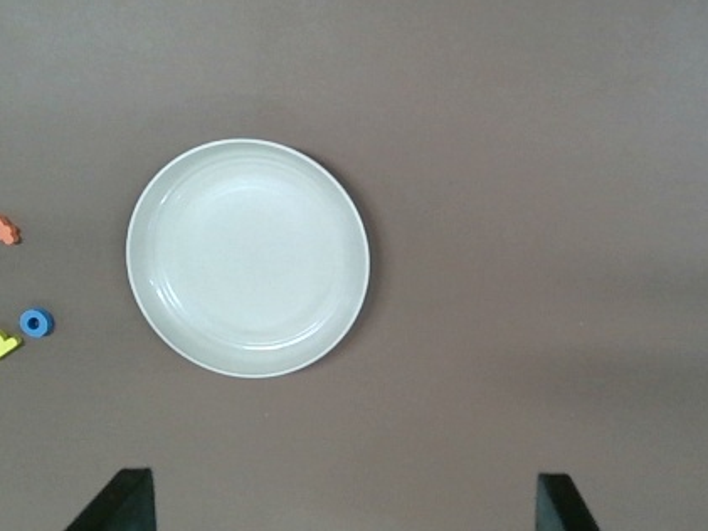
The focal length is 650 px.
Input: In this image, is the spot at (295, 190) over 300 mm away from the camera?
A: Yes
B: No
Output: A
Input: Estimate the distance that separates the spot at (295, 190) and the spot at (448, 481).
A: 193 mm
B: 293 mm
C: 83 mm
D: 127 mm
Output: B
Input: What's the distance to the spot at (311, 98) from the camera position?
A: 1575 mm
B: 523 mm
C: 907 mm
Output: B
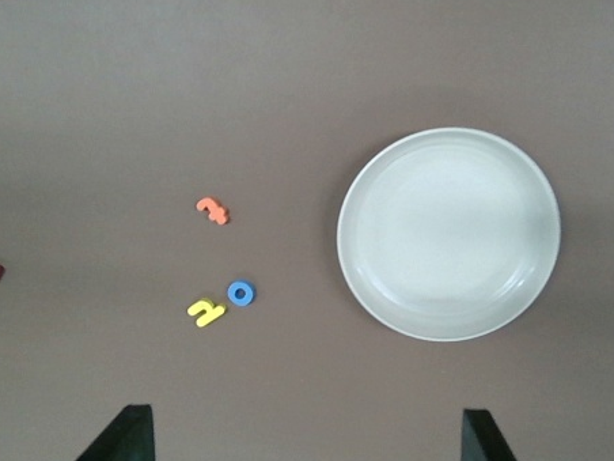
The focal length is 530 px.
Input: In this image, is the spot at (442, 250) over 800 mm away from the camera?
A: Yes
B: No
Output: B
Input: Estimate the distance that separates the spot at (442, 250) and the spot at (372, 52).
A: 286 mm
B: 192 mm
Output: B
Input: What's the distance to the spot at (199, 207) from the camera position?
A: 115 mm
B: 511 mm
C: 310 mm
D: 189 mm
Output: B
